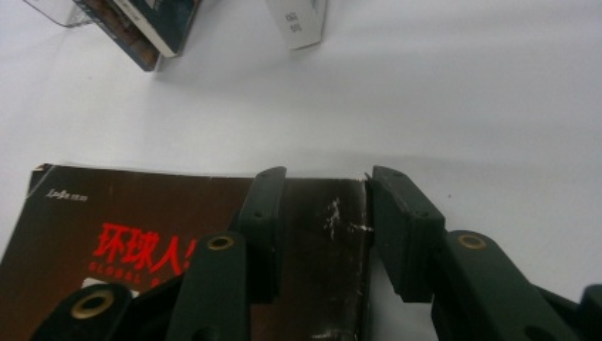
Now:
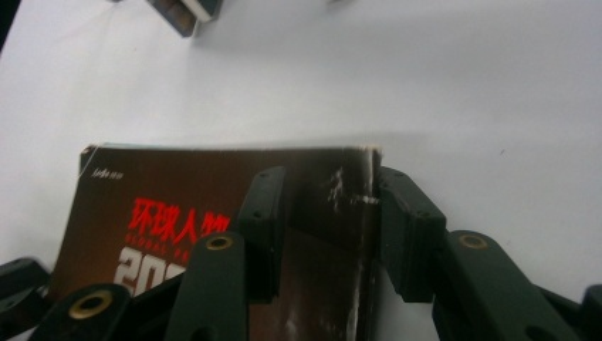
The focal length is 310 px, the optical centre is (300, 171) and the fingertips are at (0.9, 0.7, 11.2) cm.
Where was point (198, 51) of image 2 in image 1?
[160, 86]
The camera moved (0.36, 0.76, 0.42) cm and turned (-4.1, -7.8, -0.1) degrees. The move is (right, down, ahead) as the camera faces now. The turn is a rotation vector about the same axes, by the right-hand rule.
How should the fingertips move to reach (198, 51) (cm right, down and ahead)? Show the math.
In image 1: (160, 86)
Lens distortion: small
Without the rotation = (160, 86) rotated by (4.1, 7.8, 0.1) degrees = (206, 66)
Disparity in y = 66 - 51 = 15 px
Pixels from centre = 66 - 171 = -105 px
Depth = (focal length * move down - pixels from centre * move ahead) / disparity = (310 * 0.76 - (-105) * 0.42) / 15 = (235.6 - (-44.1)) / 15 = 279.7 / 15 = 18.6 cm
Right of the camera = (x - centre x) * depth / focal length = (198 - 300) * 18.6 / 310 = -6.1 cm
Down from the camera = (y - centre y) * depth / focal length = (51 - 171) * 18.6 / 310 = -7.2 cm
From the fingertips = (right, down, depth) - fingertips = (-6.1, -7.2, 18.6) - (0.9, 0.7, 11.2) = (-7.0, -7.9, 7.4) cm
Would closing now pinch that exact spot? no
